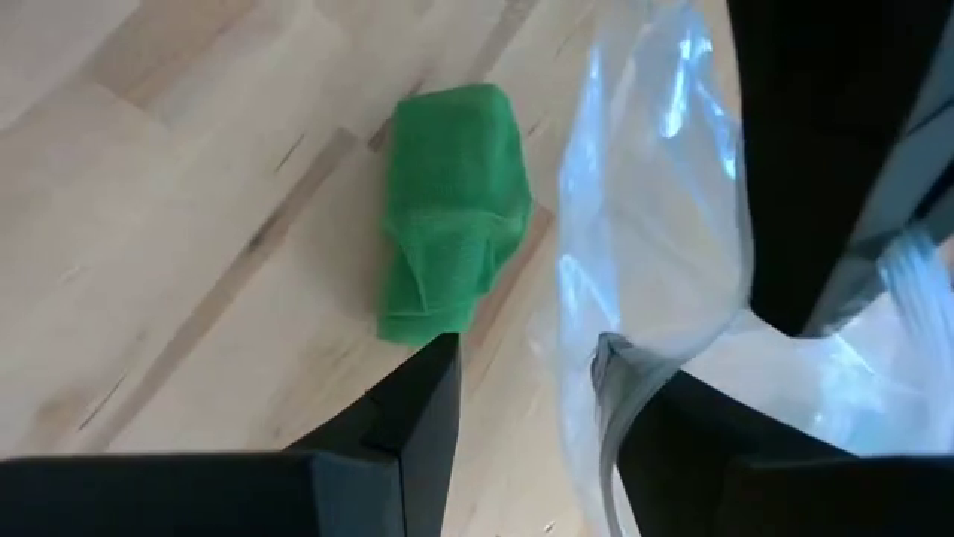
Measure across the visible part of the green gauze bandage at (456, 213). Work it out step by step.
Actual size ≈ 6.3 cm
Endpoints: (387, 210), (528, 218)
Size in pixels = √((528 - 387)² + (218 - 210)²) = 141 px
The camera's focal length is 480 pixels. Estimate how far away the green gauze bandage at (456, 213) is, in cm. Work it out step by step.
Distance = focal length × actual size / size in pixels = 480 × 6.3 / 141 = 21.4 cm
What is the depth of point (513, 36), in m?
0.269
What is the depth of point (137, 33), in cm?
19.6
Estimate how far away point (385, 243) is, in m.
0.229
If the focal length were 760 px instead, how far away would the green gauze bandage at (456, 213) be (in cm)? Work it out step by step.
Distance = focal length × actual size / size in pixels = 760 × 6.3 / 141 = 34.0 cm
